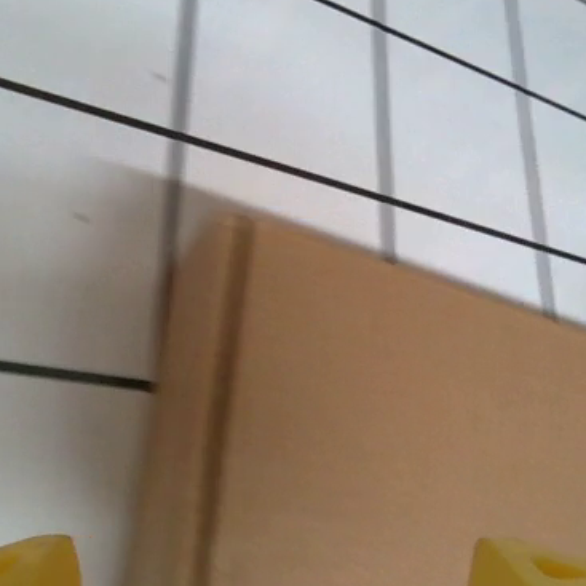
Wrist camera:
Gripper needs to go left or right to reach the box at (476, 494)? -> Right.
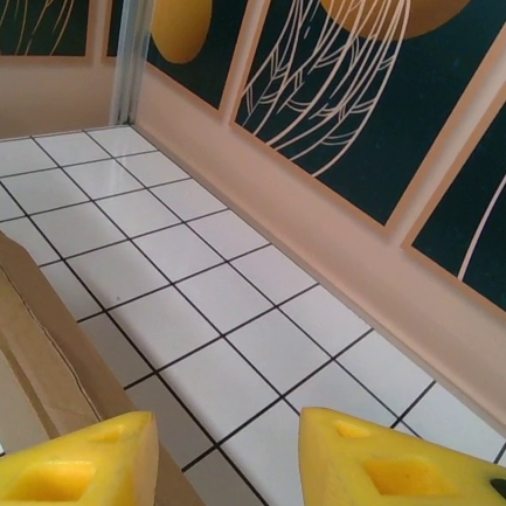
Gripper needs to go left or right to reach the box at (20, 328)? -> Left.
